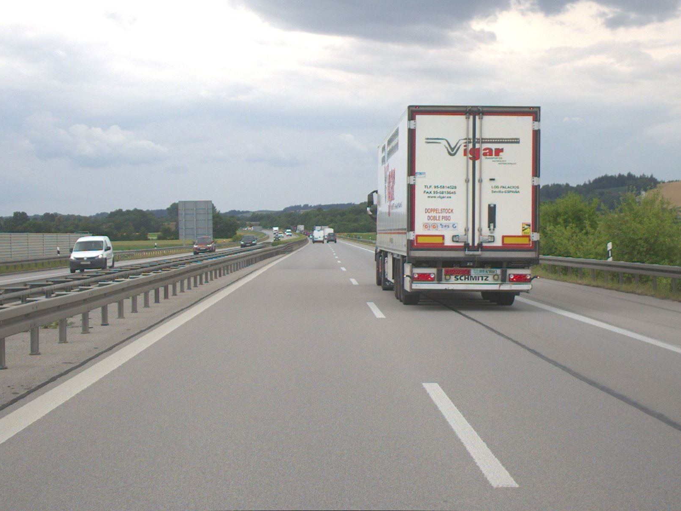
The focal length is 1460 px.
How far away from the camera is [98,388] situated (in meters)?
14.1

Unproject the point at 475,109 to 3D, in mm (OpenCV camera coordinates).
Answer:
(2719, -2908, 29345)

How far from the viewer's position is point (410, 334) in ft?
70.7

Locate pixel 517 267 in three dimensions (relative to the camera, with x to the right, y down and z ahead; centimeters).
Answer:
(335, 22, 2773)

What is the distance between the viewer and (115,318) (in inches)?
995

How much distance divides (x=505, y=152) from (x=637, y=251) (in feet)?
75.7

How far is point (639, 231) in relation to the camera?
4855 cm

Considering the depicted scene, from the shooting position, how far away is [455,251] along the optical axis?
2746 cm

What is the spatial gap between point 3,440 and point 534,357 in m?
8.52

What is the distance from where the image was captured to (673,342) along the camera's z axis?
20.0 meters

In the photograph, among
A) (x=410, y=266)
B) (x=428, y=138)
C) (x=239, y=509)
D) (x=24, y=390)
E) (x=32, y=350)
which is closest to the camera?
(x=239, y=509)

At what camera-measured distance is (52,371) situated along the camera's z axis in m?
15.8

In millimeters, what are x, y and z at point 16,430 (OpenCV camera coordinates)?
(-2451, 1317, 11006)

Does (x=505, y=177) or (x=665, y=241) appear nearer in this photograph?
(x=505, y=177)

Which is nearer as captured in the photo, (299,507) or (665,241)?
(299,507)

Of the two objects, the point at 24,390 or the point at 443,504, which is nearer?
the point at 443,504

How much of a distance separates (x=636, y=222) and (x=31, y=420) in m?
39.5

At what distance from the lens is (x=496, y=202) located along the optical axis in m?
27.5

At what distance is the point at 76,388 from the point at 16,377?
141cm

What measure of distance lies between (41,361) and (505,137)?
42.1ft

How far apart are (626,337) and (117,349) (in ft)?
24.4

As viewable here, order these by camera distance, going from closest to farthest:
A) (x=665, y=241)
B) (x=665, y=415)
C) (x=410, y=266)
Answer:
(x=665, y=415) → (x=410, y=266) → (x=665, y=241)

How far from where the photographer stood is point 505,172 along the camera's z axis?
90.0ft
